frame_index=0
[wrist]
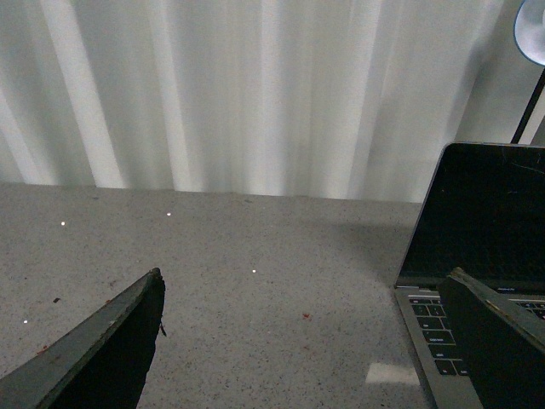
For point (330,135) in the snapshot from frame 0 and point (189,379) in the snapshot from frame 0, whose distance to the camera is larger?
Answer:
point (330,135) in the snapshot from frame 0
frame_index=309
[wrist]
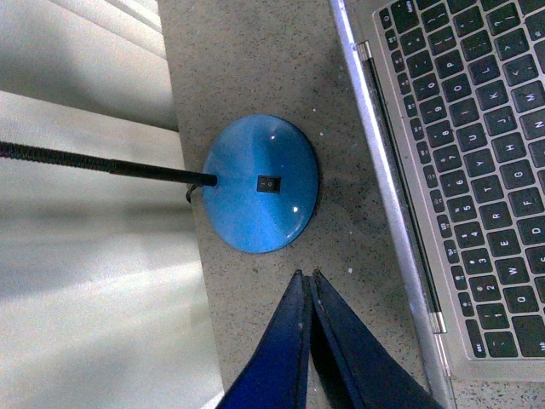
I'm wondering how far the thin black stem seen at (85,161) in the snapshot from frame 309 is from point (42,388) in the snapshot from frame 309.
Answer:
~179 millimetres
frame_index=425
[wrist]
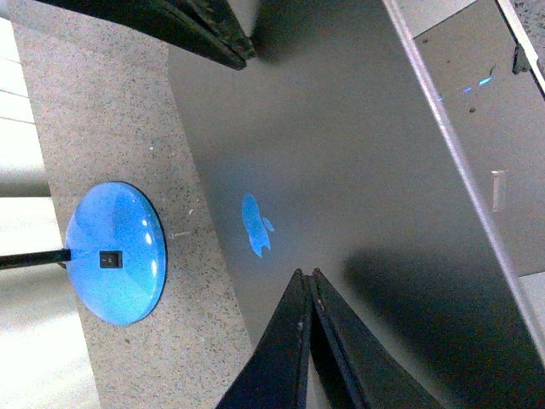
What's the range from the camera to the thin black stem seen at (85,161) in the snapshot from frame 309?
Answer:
~237 millimetres
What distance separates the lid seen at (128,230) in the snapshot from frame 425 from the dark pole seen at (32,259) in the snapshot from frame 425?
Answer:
~91 millimetres
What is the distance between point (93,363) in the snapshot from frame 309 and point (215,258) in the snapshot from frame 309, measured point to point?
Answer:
~150 millimetres
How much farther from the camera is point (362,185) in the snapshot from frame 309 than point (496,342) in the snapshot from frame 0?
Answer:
211 millimetres
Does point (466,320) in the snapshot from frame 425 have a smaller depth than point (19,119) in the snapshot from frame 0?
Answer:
yes
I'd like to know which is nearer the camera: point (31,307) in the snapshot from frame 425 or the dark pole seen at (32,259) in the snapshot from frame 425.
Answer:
the dark pole seen at (32,259) in the snapshot from frame 425
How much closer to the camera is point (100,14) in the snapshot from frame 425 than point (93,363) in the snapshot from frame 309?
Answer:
207 millimetres
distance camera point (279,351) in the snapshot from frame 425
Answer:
~67 millimetres
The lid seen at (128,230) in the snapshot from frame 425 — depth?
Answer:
~296 millimetres
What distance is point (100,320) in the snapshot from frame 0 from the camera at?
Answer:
~74 millimetres
